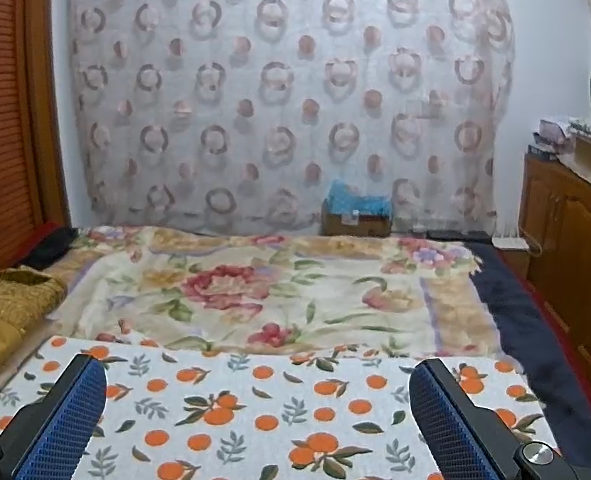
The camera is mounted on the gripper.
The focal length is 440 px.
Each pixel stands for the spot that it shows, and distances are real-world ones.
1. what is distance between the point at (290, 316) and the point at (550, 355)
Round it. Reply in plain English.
From the point at (290, 316) to the point at (550, 355) it is 64 centimeters.
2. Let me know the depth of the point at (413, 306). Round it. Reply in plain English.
Seen from the camera, the point at (413, 306) lies at a depth of 110 centimeters.
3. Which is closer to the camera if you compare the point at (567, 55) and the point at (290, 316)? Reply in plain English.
Between the point at (567, 55) and the point at (290, 316), the one that comes first in depth is the point at (290, 316).
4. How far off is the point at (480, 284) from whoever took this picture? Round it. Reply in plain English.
The camera is separated from the point at (480, 284) by 120 centimeters.
